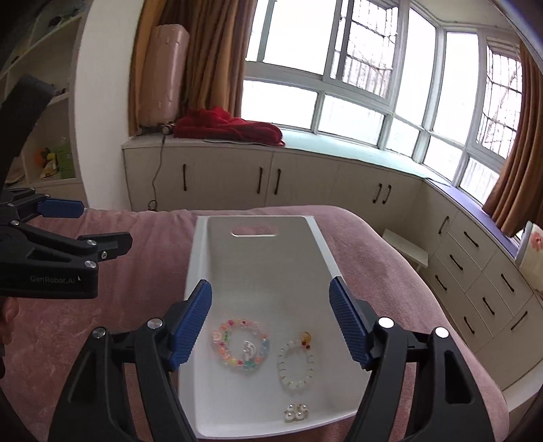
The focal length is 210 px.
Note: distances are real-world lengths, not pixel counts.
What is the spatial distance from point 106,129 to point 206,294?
2.839 ft

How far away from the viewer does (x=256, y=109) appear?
132.5cm

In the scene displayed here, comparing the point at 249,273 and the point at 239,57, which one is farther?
the point at 239,57

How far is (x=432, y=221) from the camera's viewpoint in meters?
1.045

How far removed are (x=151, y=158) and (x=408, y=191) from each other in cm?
148.8

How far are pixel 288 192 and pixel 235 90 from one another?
74.7cm

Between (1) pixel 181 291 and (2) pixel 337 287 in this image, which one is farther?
(1) pixel 181 291

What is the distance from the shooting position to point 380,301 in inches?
11.87

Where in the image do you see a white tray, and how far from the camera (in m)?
(265, 265), 0.364 m

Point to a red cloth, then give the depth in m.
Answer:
(231, 131), 0.845 m

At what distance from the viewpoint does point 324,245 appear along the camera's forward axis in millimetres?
285

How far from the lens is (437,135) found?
1.392 meters

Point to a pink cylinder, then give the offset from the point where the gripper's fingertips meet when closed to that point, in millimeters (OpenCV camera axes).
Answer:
[162,78], offset (-540, -769, 606)

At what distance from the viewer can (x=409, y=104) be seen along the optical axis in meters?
1.387

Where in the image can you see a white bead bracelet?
[296,362]

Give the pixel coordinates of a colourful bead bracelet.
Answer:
(241,345)

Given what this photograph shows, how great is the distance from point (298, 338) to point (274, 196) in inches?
32.23

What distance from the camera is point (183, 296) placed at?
0.972ft

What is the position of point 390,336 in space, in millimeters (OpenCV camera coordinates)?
(46, 43, 63)

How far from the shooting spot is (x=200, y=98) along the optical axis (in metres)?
0.958

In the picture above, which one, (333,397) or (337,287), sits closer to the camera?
(337,287)

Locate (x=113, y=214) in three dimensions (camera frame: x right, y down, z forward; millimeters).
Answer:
(-427, -33, 447)
